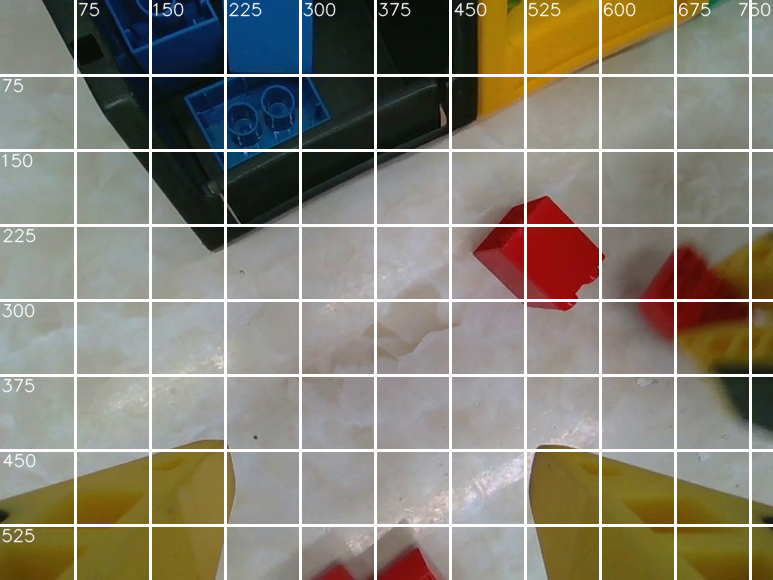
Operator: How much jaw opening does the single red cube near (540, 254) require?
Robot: 4.7 cm
